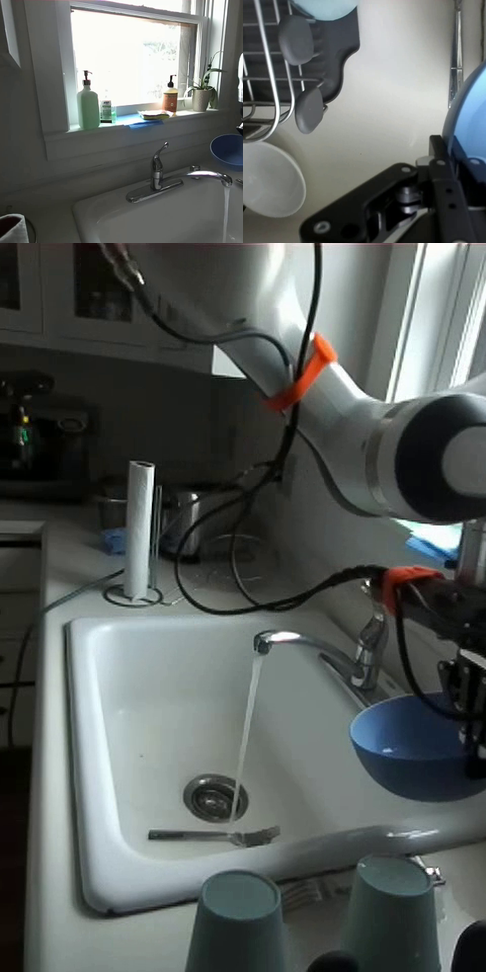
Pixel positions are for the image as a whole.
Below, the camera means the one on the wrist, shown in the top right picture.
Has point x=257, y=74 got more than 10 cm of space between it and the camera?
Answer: Yes.
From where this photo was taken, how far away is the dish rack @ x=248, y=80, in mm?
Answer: 331
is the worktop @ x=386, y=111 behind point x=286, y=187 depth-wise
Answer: No.
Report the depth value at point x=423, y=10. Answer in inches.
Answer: 11.1
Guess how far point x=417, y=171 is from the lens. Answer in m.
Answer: 0.119
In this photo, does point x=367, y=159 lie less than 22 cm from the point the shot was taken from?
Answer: No.
